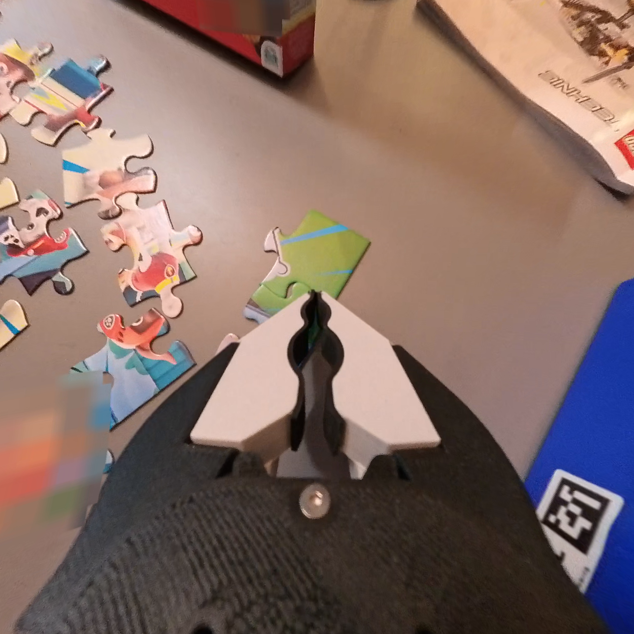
How far apart are the spot at (459, 26) and the spot at (408, 338) in real space, point to point?
The 3D distance between the spot at (459, 26) and the spot at (408, 338) comes to 21.7 cm.
distance from the spot at (173, 318) to the spot at (151, 630)?
The distance separating the spot at (173, 318) and the spot at (151, 630) is roughly 14.4 cm.
Which object has the greater depth, the spot at (408, 338) or the spot at (459, 26)?
Out of the spot at (408, 338) and the spot at (459, 26), the one further from the camera is the spot at (459, 26).
Depth estimate for the spot at (184, 391), please.
From the lens, the spot at (184, 391) is about 7.7 cm away.
Is the spot at (151, 630) further back in the scene than the spot at (259, 103)?
No.
Estimate the camera's range to the spot at (173, 318).
The distance from the camera to the spot at (173, 318) is 15.9 cm.
What is the Euclidean distance between the spot at (97, 324) and the spot at (259, 103)?
The estimated distance from the spot at (259, 103) to the spot at (97, 324) is 17.8 cm.
